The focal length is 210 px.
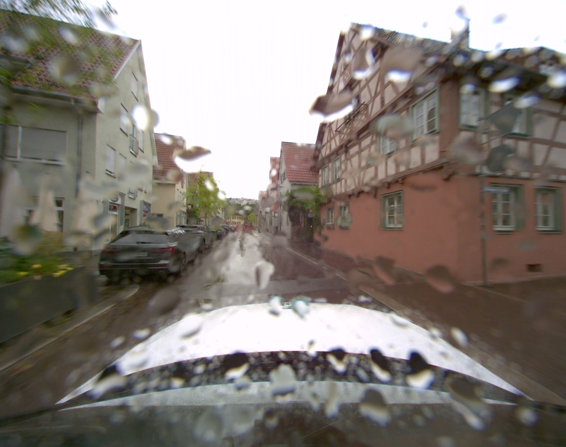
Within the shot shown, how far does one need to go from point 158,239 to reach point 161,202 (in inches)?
717

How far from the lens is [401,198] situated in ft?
23.0

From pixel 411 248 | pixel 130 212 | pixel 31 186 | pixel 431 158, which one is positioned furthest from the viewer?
pixel 130 212

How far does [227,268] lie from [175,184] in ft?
58.3

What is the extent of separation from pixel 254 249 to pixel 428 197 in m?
9.52

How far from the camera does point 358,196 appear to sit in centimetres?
957

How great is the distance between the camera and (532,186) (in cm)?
589

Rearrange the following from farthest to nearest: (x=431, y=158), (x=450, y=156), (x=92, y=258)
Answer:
(x=431, y=158) > (x=450, y=156) > (x=92, y=258)

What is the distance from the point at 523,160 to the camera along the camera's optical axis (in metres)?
5.92

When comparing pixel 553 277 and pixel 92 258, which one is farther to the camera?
pixel 553 277

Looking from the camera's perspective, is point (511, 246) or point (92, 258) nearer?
point (92, 258)

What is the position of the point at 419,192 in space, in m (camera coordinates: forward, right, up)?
(6.34, 3.97, 0.87)

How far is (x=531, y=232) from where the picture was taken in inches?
227

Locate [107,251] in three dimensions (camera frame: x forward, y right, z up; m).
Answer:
(5.08, -4.29, -0.70)

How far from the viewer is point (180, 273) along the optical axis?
5.51 metres

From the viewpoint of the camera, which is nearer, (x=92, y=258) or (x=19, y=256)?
(x=19, y=256)

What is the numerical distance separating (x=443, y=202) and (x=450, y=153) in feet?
4.04

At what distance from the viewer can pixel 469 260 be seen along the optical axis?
529 centimetres

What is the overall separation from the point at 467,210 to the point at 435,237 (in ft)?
3.26

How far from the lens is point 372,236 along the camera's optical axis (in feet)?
28.0

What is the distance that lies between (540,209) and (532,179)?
1.19 meters

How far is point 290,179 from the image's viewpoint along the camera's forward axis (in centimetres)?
2130

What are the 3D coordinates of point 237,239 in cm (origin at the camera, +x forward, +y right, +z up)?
(2243, -519, -183)
